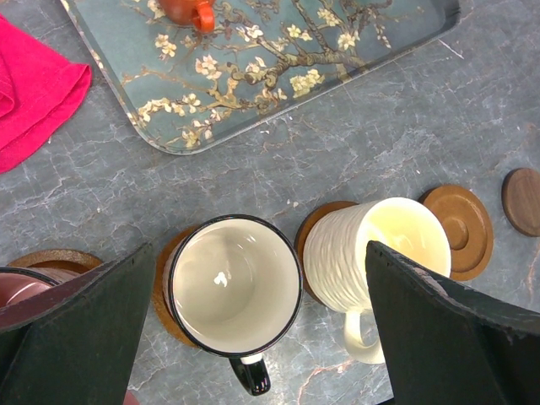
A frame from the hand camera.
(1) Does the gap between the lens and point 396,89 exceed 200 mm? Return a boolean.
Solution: true
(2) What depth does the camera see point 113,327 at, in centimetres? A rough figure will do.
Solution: 11 cm
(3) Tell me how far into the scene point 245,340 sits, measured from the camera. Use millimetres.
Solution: 244 mm
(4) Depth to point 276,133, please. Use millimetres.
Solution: 374 mm
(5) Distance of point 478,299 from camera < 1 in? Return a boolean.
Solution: false
